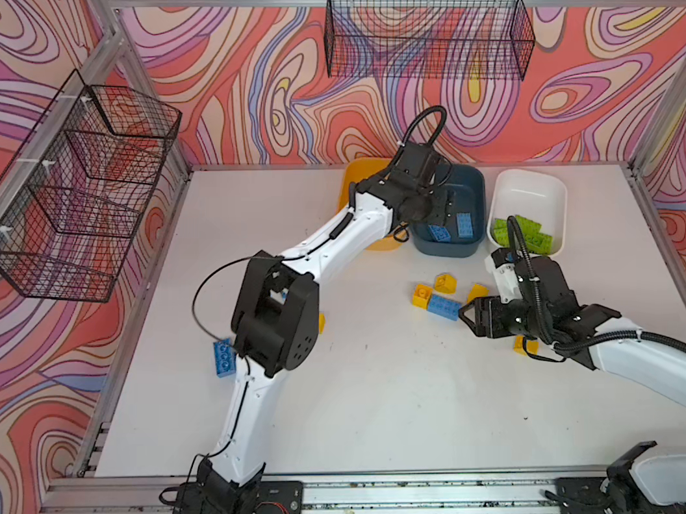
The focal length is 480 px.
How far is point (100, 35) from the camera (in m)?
0.941
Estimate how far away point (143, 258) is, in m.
1.088
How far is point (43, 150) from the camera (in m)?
0.732
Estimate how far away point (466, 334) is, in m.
0.938
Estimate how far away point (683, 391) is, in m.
0.507
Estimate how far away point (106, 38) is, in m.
0.950
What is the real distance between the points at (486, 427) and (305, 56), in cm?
83.6
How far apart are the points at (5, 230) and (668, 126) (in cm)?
133.1
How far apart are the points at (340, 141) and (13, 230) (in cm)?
72.5
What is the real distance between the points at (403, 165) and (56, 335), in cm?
65.0
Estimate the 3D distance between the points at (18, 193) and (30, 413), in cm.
34.4
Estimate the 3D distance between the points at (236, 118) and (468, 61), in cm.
57.4
